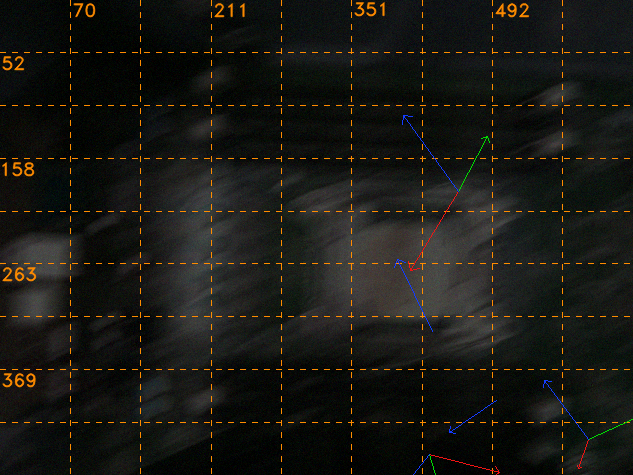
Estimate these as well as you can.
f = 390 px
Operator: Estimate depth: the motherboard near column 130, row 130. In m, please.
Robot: 0.181 m
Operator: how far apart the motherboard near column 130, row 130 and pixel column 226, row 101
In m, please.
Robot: 0.050 m
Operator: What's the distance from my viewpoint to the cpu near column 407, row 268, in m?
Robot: 0.176 m
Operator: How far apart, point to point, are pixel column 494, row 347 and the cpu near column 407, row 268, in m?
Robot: 0.059 m
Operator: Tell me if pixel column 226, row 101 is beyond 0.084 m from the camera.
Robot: yep
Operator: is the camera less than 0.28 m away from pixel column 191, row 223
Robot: yep
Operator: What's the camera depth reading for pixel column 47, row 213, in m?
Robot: 0.170 m
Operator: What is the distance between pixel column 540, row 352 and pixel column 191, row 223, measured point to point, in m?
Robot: 0.177 m
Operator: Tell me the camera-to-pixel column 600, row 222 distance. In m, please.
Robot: 0.186 m
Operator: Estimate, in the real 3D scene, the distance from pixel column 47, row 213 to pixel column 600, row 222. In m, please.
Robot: 0.255 m
